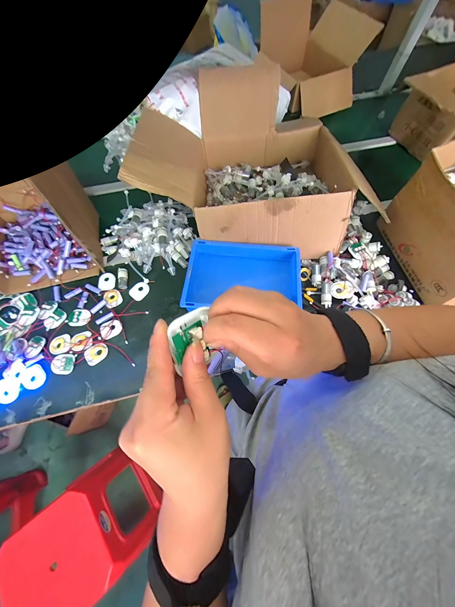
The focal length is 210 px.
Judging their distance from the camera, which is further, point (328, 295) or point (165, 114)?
point (165, 114)

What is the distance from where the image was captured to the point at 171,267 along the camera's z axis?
67.8 centimetres

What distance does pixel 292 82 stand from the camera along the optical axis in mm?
976

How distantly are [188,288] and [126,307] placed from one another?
214 millimetres

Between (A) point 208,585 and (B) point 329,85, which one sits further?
(B) point 329,85

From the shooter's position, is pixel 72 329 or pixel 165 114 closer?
pixel 72 329

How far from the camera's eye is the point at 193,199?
598mm

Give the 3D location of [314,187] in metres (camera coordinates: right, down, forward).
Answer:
(0.298, -0.397, 0.732)

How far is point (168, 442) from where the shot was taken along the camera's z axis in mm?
121

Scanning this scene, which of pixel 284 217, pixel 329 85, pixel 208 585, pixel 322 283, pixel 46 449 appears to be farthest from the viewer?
pixel 46 449

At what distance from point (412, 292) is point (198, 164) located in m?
0.784

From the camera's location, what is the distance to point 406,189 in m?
0.626

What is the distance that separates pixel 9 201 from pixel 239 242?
722 mm

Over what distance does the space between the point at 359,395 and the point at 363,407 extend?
0.034 feet

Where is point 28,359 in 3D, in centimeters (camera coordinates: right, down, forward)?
(-53.0, 15.0, 57.2)

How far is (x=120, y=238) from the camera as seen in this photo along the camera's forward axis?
2.341 feet

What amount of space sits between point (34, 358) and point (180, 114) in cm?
87.7

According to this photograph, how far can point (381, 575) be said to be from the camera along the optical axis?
0.102 meters

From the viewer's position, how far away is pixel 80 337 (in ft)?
1.969

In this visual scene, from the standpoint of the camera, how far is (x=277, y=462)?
0.175 m

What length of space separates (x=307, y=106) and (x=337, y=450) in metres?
1.660

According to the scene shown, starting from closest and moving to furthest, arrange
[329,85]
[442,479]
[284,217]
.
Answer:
[442,479]
[284,217]
[329,85]

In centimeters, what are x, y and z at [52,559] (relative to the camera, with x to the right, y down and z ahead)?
(-54.6, 79.7, 66.8)
